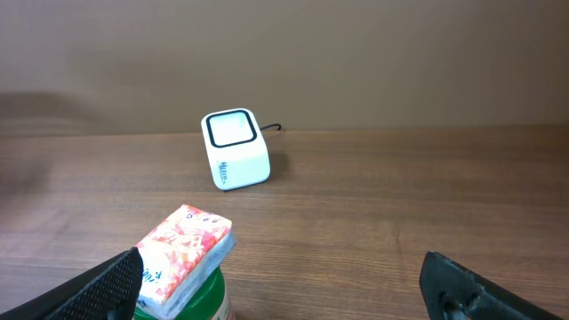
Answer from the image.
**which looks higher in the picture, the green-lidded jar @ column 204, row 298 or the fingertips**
The fingertips.

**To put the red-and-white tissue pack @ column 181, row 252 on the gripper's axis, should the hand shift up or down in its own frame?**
Down.

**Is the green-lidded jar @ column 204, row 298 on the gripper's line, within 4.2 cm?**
No.

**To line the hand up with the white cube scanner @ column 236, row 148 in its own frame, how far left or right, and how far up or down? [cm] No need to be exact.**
Left: 7 cm, down: 9 cm.

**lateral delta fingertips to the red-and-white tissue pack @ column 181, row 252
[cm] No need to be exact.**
Left: 7 cm.

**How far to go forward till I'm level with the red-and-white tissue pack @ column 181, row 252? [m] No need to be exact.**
0.07 m.

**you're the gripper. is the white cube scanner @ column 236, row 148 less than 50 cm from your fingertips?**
Yes.

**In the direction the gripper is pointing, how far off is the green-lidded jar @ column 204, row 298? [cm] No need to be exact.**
6 cm.

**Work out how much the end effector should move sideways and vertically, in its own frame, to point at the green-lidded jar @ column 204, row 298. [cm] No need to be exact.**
Left: 5 cm, down: 9 cm.

